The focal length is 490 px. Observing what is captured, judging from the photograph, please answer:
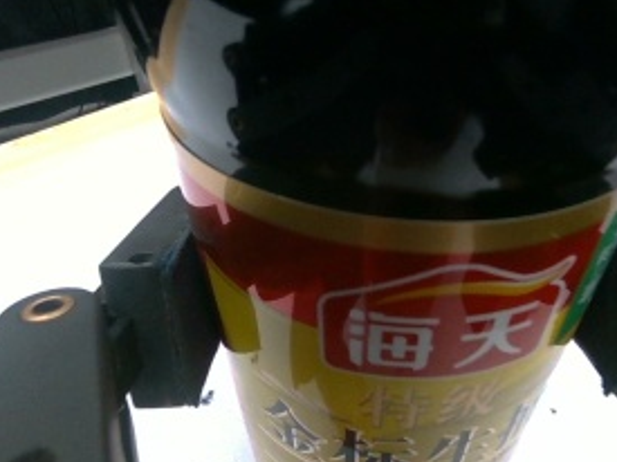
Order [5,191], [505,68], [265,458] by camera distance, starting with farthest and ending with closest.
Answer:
[5,191] → [265,458] → [505,68]

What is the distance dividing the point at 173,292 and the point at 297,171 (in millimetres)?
36

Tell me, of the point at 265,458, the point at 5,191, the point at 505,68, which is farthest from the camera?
the point at 5,191

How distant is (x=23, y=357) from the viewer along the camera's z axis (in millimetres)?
67

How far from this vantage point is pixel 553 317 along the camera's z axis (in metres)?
0.065

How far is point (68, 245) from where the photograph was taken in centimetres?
30.6

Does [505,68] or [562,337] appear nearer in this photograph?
[505,68]

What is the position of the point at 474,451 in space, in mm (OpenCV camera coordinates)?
(29, 39, 81)

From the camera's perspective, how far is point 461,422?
75 millimetres

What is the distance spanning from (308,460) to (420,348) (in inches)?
1.41

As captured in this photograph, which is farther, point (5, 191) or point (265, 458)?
point (5, 191)

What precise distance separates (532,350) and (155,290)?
0.189ft

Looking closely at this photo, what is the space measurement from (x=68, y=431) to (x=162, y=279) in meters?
0.026

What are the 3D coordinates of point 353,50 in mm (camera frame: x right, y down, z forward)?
(4, -16, 43)

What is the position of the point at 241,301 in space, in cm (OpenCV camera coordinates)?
(-1.0, 1.0, 7.2)

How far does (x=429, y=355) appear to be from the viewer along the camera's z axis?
0.065 meters

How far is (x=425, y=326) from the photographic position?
0.061 metres

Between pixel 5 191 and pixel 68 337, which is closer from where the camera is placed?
pixel 68 337

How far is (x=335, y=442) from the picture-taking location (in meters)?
0.080

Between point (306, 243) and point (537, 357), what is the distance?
0.135 ft

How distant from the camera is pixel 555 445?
16.5cm

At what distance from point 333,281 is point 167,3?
0.034 metres

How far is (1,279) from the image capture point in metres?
0.255
